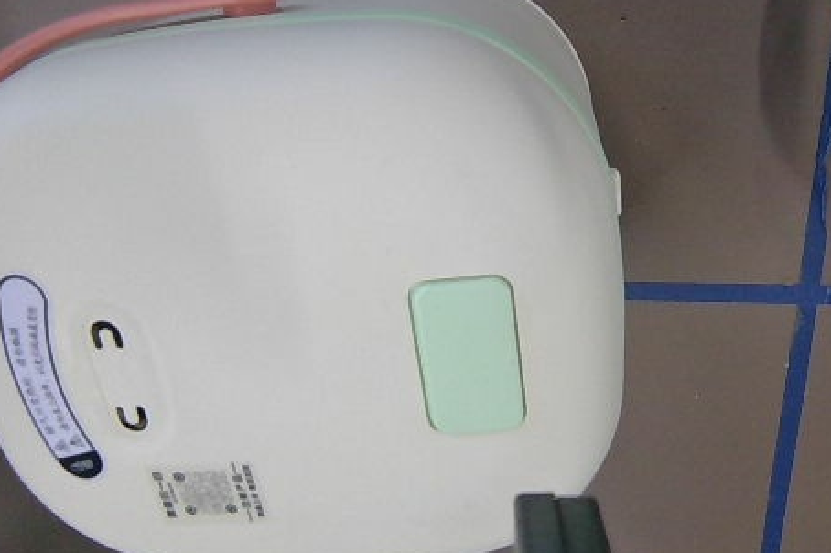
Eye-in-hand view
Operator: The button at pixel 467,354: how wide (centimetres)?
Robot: 2.6
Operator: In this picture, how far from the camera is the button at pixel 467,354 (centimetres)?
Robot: 21.1
